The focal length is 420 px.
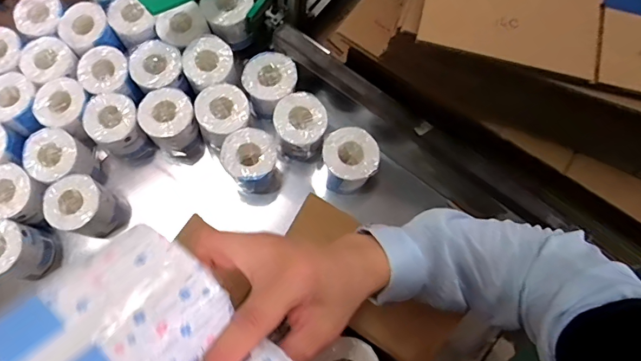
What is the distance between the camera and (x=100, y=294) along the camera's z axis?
19.4 cm

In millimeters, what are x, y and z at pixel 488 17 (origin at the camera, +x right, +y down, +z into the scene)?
(242, -239, 661)

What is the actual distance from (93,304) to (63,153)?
2.008 feet

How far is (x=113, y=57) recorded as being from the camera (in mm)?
738

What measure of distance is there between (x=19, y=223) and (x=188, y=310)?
651mm

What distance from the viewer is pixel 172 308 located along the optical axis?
204 mm

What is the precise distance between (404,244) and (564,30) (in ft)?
1.477

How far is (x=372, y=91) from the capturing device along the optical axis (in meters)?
0.721

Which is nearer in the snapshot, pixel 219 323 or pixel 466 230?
pixel 219 323

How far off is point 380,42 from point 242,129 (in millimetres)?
265

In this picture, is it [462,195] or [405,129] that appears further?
[462,195]

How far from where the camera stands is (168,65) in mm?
749

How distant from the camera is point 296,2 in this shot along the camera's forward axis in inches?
30.26

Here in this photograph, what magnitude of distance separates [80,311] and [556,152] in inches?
26.23

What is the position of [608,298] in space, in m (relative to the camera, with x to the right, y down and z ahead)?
(0.184, 0.077, 0.302)

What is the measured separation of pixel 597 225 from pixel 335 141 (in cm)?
43.0

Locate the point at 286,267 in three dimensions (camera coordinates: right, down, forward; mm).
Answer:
(-21, 51, 250)

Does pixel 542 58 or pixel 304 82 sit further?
pixel 304 82

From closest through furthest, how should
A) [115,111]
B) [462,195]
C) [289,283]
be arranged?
[289,283] < [115,111] < [462,195]

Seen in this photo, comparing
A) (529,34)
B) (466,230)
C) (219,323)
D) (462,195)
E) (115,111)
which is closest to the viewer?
(219,323)

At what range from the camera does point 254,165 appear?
2.382ft

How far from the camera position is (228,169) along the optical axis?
712mm

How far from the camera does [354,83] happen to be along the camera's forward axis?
28.54 inches
